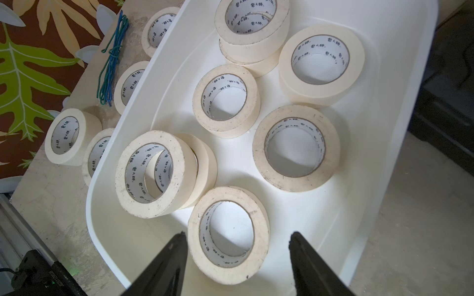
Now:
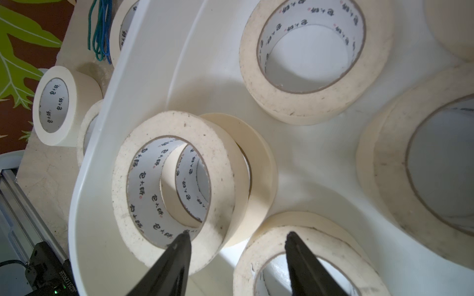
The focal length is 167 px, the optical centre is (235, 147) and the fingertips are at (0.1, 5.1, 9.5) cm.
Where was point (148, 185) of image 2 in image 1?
[137, 175]
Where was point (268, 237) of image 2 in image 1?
[207, 196]
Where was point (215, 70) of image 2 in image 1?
[182, 109]
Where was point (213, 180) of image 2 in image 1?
[174, 162]
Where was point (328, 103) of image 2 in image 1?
[233, 124]
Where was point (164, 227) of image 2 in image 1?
[146, 198]
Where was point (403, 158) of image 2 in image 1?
[263, 146]
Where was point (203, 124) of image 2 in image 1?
[170, 135]
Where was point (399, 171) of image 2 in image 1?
[262, 152]
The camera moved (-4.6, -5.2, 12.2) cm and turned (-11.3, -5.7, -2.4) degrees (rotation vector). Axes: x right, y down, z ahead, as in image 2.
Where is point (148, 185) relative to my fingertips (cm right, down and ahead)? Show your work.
Match in image 1: (137, 175)
Lens distortion: small
Without the rotation = (137, 175) rotated by (11.3, 5.7, 2.4) degrees = (159, 138)
Shift in y = 138 − 185 = -47 px
Pixels from centre = 138 − 147 = -9 px
Depth = (focal length × move down − pixels from centre × move ahead) / shift = (167 × (-5.2) − (-9) × 12.2) / (-47) = (-868.4 − (-109.8)) / (-47) = -758.6 / (-47) = 16.1 cm
Right of the camera ≈ -8.4 cm
Down from the camera ≈ 3.4 cm
From the fingertips = (right, down, depth) − fingertips = (-8.4, 3.4, 16.1) − (0.1, 5.1, 9.5) = (-8.5, -1.7, 6.6) cm
Is that point where the fingertips would close? no
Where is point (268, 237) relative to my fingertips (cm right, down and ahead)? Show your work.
Match in image 1: (207, 196)
Lens distortion: small
Without the rotation = (207, 196) rotated by (11.3, 5.7, 2.4) degrees = (223, 161)
Shift in y = 161 − 237 = -76 px
Pixels from centre = 161 − 147 = 14 px
Depth = (focal length × move down − pixels from centre × move ahead) / shift = (167 × (-5.2) − 14 × 12.2) / (-76) = (-868.4 − 170.8) / (-76) = -1039.2 / (-76) = 13.7 cm
Right of the camera ≈ 2.7 cm
Down from the camera ≈ 6.9 cm
From the fingertips = (right, down, depth) − fingertips = (2.7, 6.9, 13.7) − (0.1, 5.1, 9.5) = (2.6, 1.8, 4.2) cm
Is that point where the fingertips would close? no
